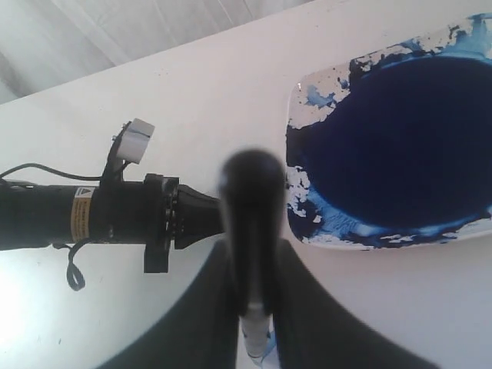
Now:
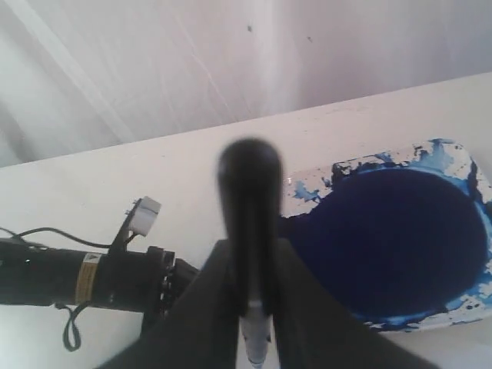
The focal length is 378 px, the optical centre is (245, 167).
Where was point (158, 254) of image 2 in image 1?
[157, 182]
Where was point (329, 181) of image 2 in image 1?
[346, 82]
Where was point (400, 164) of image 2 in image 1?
[431, 52]
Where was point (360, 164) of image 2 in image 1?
[382, 56]
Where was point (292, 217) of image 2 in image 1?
[304, 128]
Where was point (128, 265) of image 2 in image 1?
[125, 196]
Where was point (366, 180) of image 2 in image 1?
[390, 75]
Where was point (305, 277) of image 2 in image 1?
on the gripper
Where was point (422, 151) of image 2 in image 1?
[459, 32]
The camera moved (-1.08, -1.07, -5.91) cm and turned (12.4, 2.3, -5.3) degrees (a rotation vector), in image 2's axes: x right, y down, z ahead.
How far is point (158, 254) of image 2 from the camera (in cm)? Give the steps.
Match in image 1: (157, 182)
Lens distortion: small
Without the rotation = (157, 182) rotated by (-12.4, -2.3, 5.3) degrees = (133, 257)
Shift in x = 133 - 158 = -25 px
Pixels from centre = 133 - 245 = -112 px
Depth = (focal length × move right - pixels from centre × move ahead) / shift = (378 × (-1.08) - (-112) × (-5.91)) / (-25) = (-408.24 - 661.92) / (-25) = -1070.16 / (-25) = 42.8 cm
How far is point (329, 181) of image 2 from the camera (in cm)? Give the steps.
Match in image 1: (346, 82)
Lens distortion: small
Without the rotation = (346, 82) rotated by (-12.4, -2.3, 5.3) degrees = (331, 174)
Shift in y = 174 - 181 = -7 px, too small to triangulate
Depth ≈ 51.8 cm
